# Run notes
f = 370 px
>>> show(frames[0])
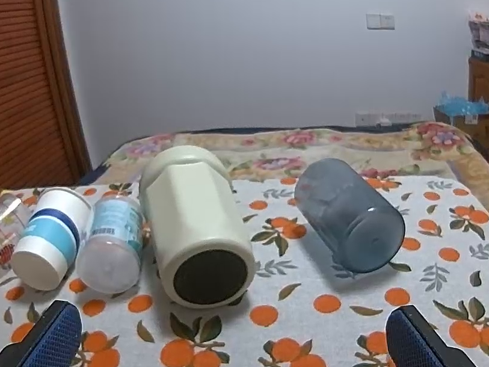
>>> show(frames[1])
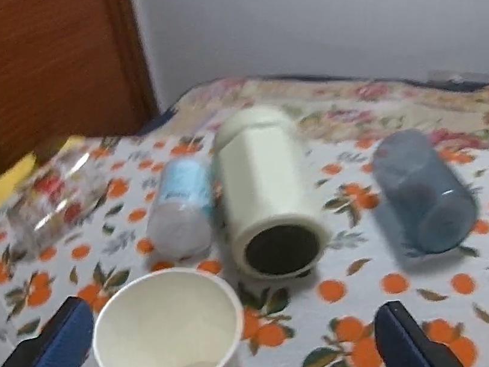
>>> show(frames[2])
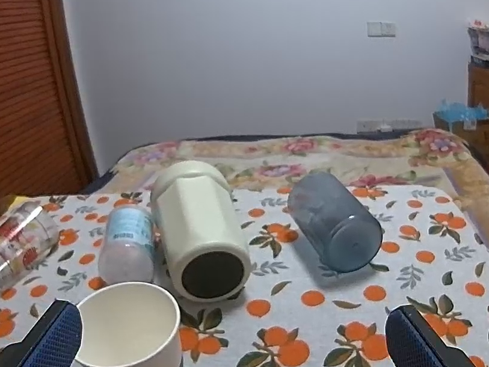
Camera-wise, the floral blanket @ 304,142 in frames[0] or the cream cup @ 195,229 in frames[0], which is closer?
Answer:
the cream cup
